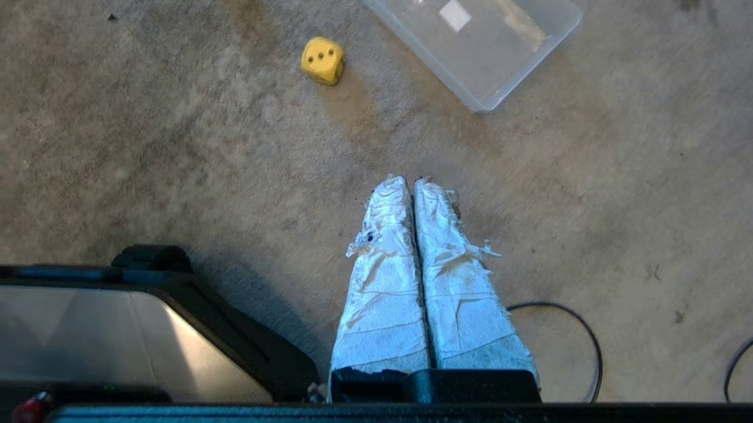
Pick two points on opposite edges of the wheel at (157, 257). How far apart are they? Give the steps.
Real span ≈ 9.4 cm
Edges: (117, 256), (188, 259)
Apparent span = √((188 − 117)² + (259 − 256)²) = 71 px
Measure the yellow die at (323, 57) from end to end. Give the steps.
Real span ≈ 5.7 cm
Edges: (316, 80), (330, 40)
Apparent span = √((330 − 316)² + (80 − 40)²) = 42 px
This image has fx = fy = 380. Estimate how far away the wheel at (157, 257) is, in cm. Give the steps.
Distance = focal length × real span / apparent span = 380 × 9.4 / 71 = 50.3 cm
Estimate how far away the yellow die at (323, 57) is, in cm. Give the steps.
Distance = focal length × real span / apparent span = 380 × 5.7 / 42 = 51.6 cm
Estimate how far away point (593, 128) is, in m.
0.570
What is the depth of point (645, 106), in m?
0.567
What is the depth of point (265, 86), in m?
0.572
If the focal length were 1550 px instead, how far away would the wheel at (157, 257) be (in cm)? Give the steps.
Distance = focal length × real span / apparent span = 1550 × 9.4 / 71 = 205.2 cm
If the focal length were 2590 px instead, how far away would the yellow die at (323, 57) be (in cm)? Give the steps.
Distance = focal length × real span / apparent span = 2590 × 5.7 / 42 = 351.5 cm
